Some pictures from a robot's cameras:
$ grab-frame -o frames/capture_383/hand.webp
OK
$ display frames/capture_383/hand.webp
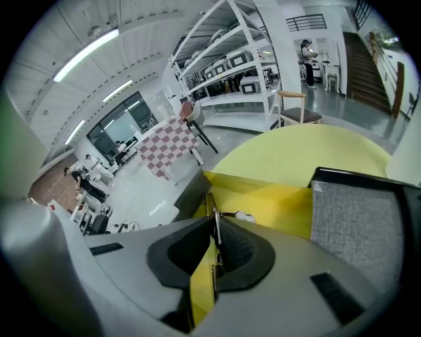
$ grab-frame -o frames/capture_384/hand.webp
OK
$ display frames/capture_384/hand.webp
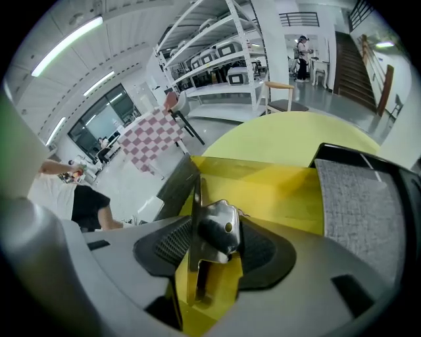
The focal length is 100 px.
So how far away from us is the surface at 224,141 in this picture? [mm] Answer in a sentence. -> The camera is 260 mm from the surface at 224,141.
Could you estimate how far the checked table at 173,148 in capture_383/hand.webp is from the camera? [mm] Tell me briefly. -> Maybe 1182 mm.
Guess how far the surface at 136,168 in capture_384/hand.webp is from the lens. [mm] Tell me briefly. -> 1942 mm from the camera.
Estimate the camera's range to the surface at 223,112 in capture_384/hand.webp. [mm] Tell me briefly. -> 1772 mm from the camera.
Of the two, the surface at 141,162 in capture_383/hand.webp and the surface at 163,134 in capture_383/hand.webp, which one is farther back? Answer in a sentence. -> The surface at 141,162 in capture_383/hand.webp is the more distant one.
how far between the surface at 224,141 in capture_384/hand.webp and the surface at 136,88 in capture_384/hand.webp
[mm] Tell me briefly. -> Looks like 5673 mm.
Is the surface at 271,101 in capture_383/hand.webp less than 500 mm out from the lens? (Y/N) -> N
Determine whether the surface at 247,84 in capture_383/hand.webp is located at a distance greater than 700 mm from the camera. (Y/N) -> Y
